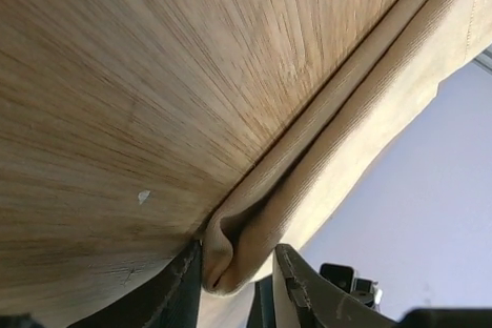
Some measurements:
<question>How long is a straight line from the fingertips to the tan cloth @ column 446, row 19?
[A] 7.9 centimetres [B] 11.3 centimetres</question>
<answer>[B] 11.3 centimetres</answer>
